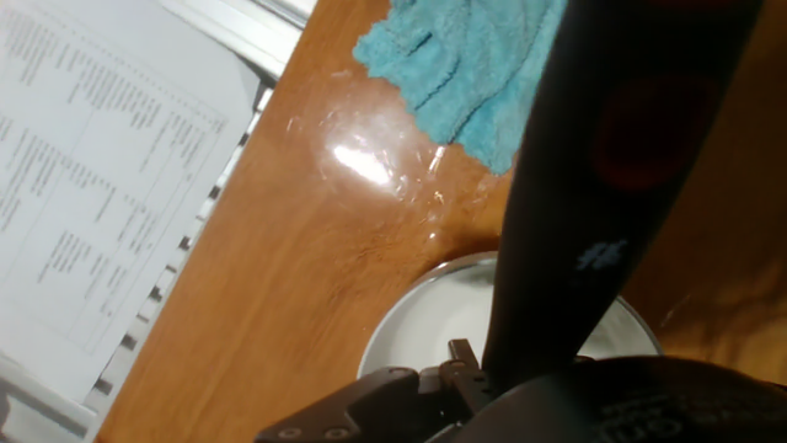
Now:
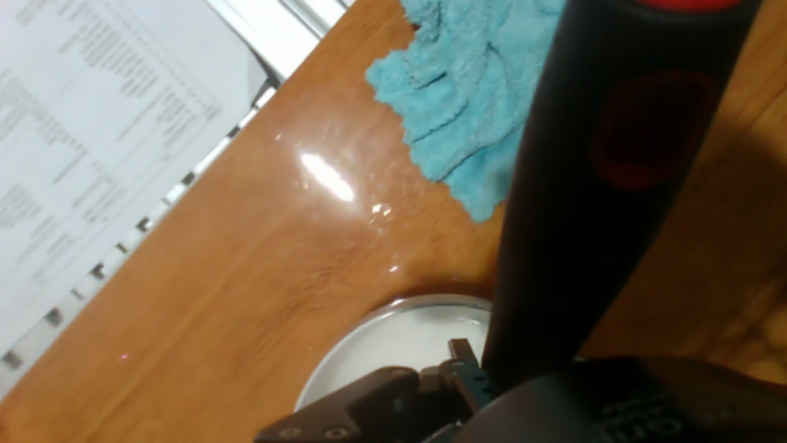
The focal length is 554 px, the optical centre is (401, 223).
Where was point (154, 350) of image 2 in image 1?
[223, 355]
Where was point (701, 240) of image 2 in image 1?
[735, 142]
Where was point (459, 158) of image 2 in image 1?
[464, 115]
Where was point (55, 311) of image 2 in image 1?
[128, 337]
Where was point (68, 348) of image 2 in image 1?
[148, 368]
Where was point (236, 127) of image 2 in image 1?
[245, 134]
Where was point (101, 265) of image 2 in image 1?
[157, 288]
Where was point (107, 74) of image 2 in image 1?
[115, 111]
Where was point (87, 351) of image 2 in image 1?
[166, 367]
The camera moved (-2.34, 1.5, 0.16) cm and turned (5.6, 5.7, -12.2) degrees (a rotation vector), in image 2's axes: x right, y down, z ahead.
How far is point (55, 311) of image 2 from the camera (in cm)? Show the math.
Match in image 1: (128, 337)
Lens distortion: small
With the camera's turn undone = (128, 337) rotated by (-5.6, -5.7, 12.2) degrees = (23, 331)
Disparity in x = 23 − 55 = -32 px
Pixels from centre = 23 − 401 = -378 px
Depth = (focal length × move right − pixels from centre × move ahead) / disparity = (554 × (-2.34) − (-378) × 0.16) / (-32) = (-1296.36 − (-60.48)) / (-32) = -1235.88 / (-32) = 38.6 cm
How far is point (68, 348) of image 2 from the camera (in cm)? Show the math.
Match in image 1: (148, 368)
Lens distortion: small
With the camera's turn undone = (148, 368) rotated by (-5.6, -5.7, 12.2) degrees = (36, 369)
Disparity in x = 36 − 68 = -32 px
Pixels from centre = 36 − 401 = -365 px
Depth = (focal length × move right − pixels from centre × move ahead) / disparity = (554 × (-2.34) − (-365) × 0.16) / (-32) = (-1296.36 − (-58.4)) / (-32) = -1237.96 / (-32) = 38.7 cm
